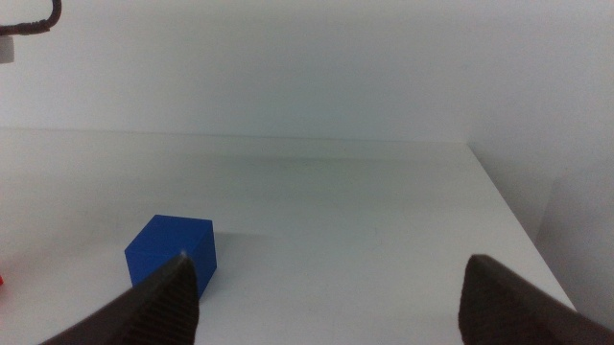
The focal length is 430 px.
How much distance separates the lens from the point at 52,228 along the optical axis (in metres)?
0.43

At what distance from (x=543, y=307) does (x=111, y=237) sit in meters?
0.41

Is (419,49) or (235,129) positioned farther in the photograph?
(235,129)

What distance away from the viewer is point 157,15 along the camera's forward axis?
58.1 cm

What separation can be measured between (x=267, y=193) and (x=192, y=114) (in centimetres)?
21.3

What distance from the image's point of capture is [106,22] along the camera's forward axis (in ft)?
1.93

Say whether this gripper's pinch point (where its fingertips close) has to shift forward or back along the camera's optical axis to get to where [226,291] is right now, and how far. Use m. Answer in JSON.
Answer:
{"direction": "forward", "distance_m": 0.243}

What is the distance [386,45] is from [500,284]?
0.53 m

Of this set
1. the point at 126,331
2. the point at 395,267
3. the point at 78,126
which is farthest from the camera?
the point at 78,126

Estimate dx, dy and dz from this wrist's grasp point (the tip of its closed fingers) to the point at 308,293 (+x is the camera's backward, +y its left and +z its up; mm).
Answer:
(-244, 1, -68)

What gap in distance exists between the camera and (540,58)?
0.58 meters

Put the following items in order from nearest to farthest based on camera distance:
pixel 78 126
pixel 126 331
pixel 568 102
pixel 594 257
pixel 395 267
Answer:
pixel 126 331 < pixel 395 267 < pixel 594 257 < pixel 568 102 < pixel 78 126

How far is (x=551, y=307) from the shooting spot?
8.7 cm

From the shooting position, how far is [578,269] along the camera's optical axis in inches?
23.43

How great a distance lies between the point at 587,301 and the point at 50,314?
2.023 feet

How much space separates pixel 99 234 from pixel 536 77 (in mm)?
580

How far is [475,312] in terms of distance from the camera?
0.358ft

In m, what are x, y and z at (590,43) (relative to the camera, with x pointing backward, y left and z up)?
(-0.570, -0.381, 0.173)

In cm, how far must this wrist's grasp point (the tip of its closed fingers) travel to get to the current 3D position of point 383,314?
24.5

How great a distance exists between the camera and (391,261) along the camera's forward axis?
403 millimetres

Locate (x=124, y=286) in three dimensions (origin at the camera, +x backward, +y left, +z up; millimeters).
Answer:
(-365, 148, -93)

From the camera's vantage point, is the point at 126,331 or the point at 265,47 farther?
the point at 265,47

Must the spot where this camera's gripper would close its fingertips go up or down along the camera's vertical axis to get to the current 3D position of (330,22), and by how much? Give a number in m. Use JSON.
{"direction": "up", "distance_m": 0.234}

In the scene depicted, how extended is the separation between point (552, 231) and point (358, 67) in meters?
0.39

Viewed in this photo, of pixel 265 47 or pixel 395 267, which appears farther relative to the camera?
pixel 265 47

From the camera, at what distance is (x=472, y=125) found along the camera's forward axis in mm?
633

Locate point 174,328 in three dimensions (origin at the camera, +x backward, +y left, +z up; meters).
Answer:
(-0.102, 0.030, -0.036)
